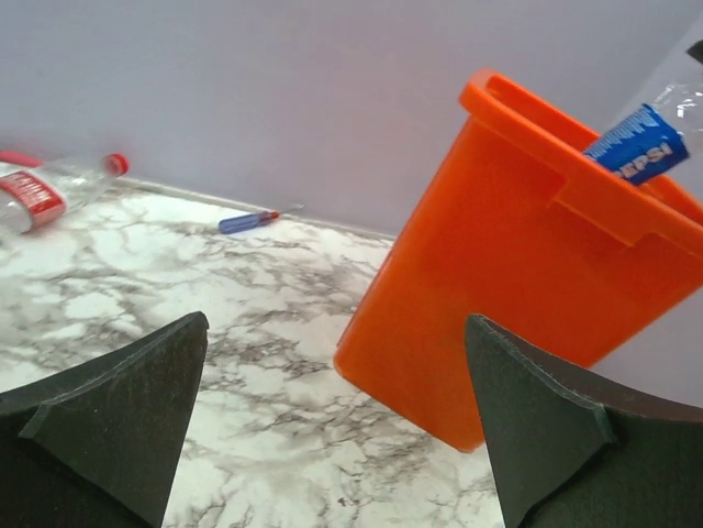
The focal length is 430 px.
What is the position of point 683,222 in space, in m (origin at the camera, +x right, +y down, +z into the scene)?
(0.257, -0.036, 0.333)

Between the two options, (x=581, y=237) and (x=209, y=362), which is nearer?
(x=581, y=237)

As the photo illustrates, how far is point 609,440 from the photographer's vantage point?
0.217 feet

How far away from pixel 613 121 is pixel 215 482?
977mm

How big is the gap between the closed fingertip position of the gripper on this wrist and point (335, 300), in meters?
0.534

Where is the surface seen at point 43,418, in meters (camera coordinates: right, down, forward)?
(-0.052, 0.025, 0.071)

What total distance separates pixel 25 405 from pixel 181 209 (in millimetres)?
658

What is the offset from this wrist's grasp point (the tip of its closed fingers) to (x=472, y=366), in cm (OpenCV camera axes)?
(4.5, 1.3, -0.8)

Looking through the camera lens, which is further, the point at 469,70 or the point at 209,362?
the point at 469,70

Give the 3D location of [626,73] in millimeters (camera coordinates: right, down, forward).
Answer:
(523, -377, 819)

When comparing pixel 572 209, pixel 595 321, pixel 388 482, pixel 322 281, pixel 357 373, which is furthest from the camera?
pixel 322 281

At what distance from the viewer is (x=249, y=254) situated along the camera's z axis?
674 mm

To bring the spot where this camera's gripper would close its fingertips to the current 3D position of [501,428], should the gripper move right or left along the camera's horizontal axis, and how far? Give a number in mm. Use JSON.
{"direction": "right", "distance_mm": 46}

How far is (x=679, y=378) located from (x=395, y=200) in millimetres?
596

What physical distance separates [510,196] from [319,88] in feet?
1.369

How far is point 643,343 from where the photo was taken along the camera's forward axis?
2.589ft

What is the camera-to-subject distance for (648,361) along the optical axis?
30.63 inches

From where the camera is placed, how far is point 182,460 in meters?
0.406

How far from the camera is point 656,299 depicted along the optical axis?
382 mm

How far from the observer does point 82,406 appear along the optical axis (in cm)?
8.1

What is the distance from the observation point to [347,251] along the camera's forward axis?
2.652 feet

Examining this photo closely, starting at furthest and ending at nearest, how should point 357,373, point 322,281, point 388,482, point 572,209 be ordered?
point 322,281
point 357,373
point 388,482
point 572,209

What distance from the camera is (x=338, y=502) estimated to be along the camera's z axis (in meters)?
0.443

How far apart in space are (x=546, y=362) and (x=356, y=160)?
0.721 metres

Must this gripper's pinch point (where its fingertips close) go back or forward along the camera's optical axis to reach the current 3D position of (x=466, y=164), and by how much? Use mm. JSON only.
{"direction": "forward", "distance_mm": 238}

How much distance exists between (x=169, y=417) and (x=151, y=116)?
0.633 meters

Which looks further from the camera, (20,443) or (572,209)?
(572,209)
